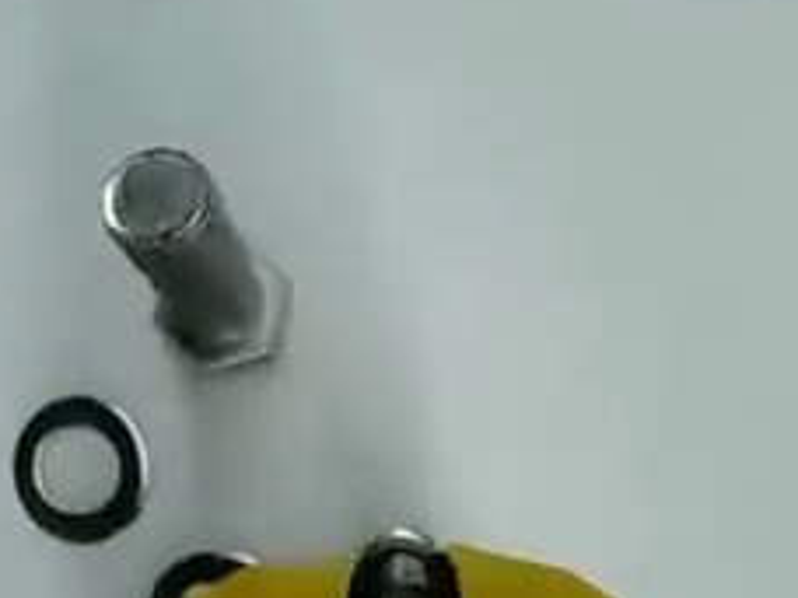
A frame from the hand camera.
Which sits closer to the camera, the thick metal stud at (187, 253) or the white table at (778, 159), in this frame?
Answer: The thick metal stud
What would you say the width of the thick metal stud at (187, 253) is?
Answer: ~1.9 cm
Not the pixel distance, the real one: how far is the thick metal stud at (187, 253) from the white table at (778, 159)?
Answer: ~17.4 cm
